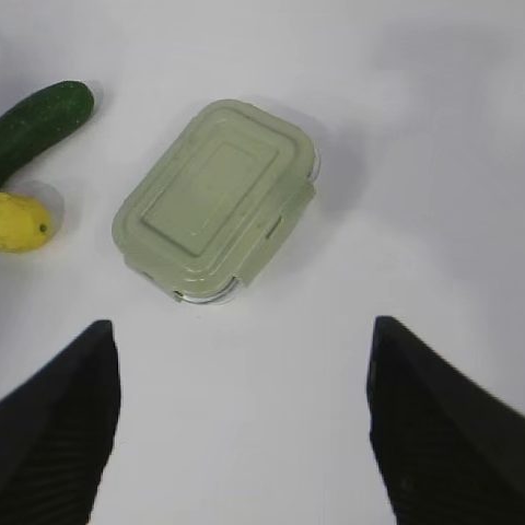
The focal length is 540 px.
Distance from the claw tips to the cucumber at (57, 109) is estimated at 15.7 inches.
To be in line with the lemon, the fingertips should slide 6.8 inches to the left.
Measured along the approach axis, the fingertips are short of the lemon by 11.2 inches.
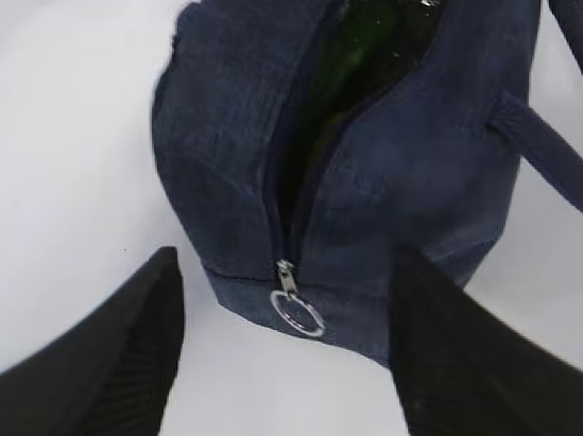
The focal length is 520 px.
Distance from the claw tips to the bag at (415, 169) is estimated at 3.0 inches.
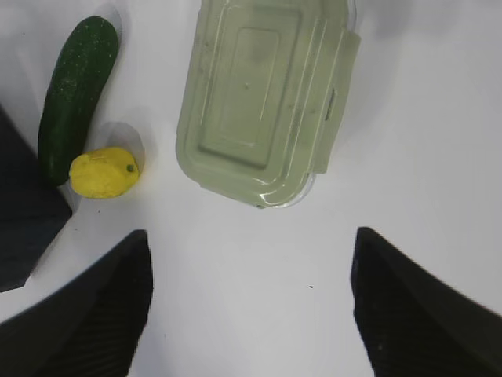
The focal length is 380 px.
Distance from the claw tips to the cucumber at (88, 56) is estimated at 11.6 inches.
